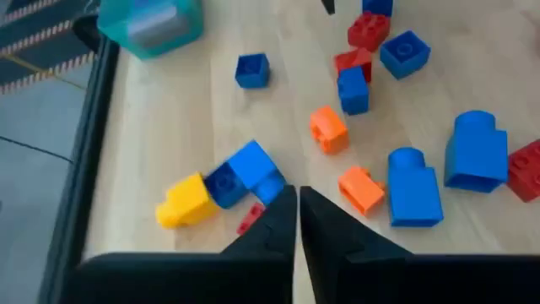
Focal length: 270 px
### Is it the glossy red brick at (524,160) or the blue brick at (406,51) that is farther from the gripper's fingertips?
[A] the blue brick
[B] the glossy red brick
A

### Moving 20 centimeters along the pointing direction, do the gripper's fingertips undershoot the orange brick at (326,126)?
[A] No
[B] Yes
A

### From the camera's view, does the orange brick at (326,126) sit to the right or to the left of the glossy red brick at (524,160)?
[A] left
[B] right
A

